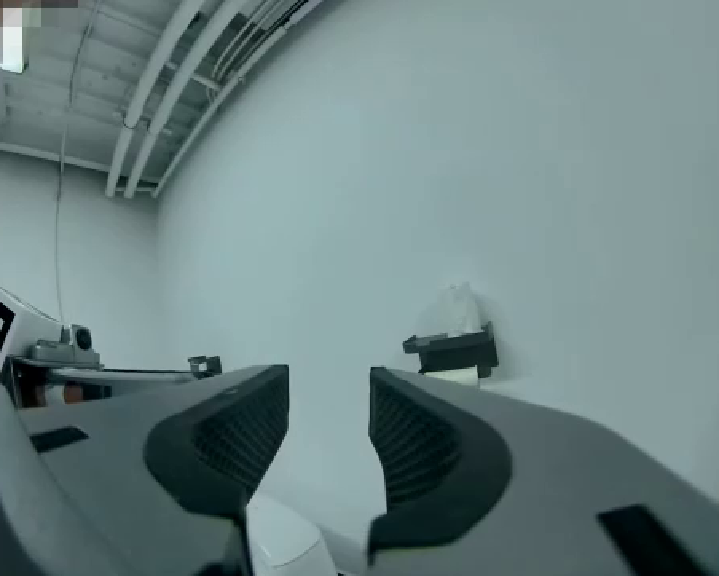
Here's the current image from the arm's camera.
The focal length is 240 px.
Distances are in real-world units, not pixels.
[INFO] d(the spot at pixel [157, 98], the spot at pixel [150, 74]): 61.2 centimetres
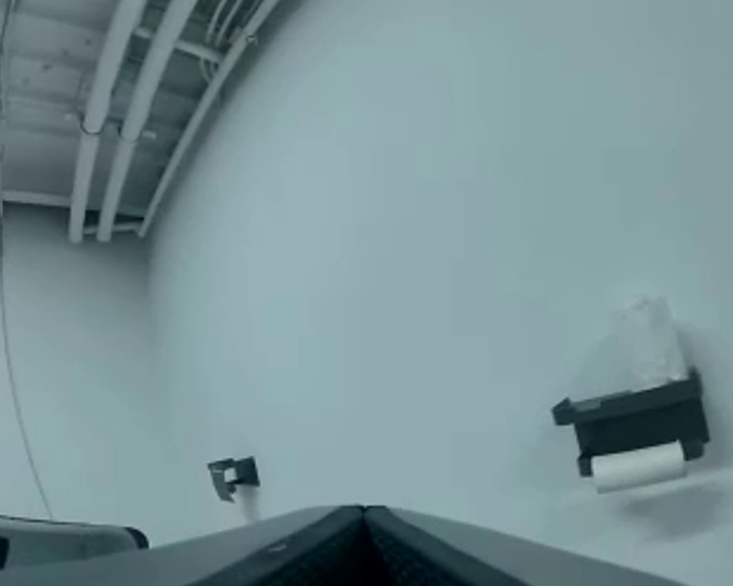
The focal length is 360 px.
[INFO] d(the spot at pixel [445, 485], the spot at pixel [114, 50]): 180.2 centimetres
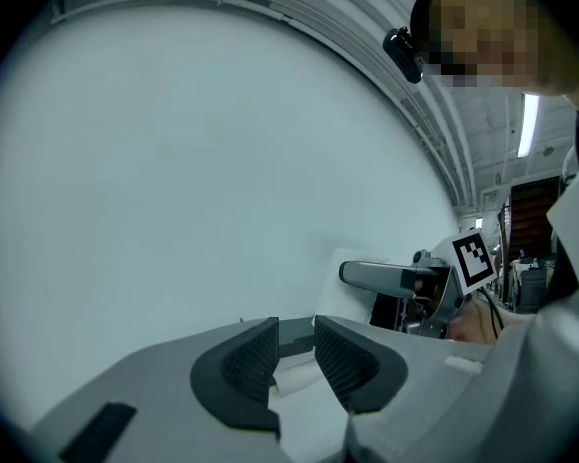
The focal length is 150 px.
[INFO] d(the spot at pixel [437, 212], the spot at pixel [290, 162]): 170.1 centimetres
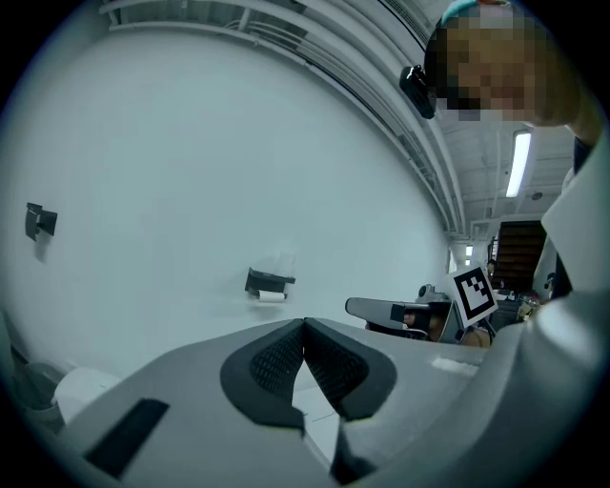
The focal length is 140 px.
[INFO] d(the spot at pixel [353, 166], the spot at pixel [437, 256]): 292.7 centimetres
